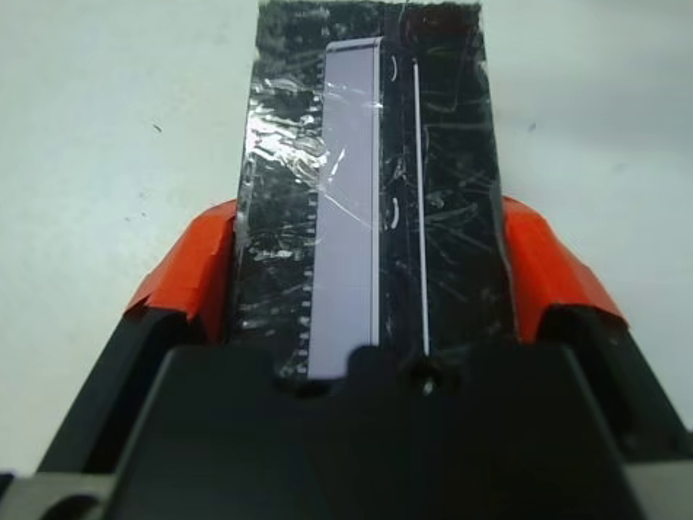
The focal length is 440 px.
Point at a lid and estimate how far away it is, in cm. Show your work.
Position in the image: (366, 176)
Opposite edges: (238, 189), (498, 193)
Span in the image = √((498 − 238)² + (193 − 189)²) = 260 px
Real span ≈ 6.3 cm
Distance = focal length × real span ÷ span in the image = 440 × 6.3 ÷ 260 = 10.7 cm
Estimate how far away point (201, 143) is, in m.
0.13
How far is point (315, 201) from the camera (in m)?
0.10
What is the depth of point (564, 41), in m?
0.19
